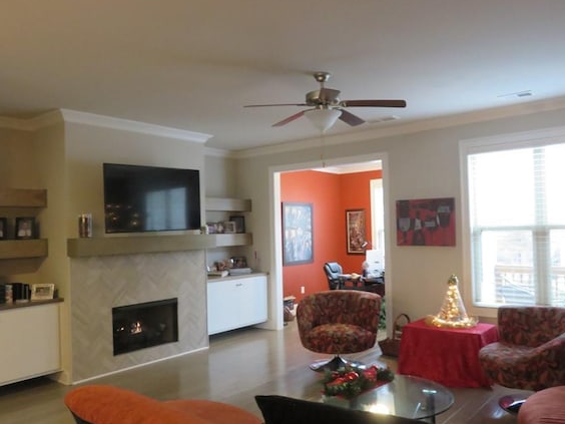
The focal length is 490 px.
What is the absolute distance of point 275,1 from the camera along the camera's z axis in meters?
2.49

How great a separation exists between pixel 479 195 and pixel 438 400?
2.75 m

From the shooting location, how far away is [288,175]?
8.36 m

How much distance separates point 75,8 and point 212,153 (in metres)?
4.45

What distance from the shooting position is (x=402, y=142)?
564 cm

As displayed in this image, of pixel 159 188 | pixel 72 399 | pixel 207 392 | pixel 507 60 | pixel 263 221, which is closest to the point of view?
pixel 72 399

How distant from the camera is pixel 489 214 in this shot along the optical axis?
16.8 feet

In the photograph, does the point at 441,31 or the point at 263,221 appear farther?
the point at 263,221

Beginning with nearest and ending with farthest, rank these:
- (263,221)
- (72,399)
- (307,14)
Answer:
(72,399), (307,14), (263,221)

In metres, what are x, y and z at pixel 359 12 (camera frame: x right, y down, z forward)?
(0.41, -1.07, 2.65)

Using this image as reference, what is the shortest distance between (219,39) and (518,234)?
11.9 feet

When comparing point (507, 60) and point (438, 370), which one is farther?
point (438, 370)

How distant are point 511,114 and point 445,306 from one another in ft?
6.58

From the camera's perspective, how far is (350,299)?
5.02 metres

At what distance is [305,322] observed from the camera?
491 cm

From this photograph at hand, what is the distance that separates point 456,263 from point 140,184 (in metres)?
3.39

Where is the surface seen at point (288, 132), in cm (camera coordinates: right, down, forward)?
(6, -95, 591)

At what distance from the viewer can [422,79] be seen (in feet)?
12.8

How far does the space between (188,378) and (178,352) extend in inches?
34.9

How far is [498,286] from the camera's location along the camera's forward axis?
16.6ft

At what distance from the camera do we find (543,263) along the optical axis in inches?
190

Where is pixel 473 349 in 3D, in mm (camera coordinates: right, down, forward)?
(1650, 1188, 4266)

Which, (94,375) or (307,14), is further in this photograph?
(94,375)
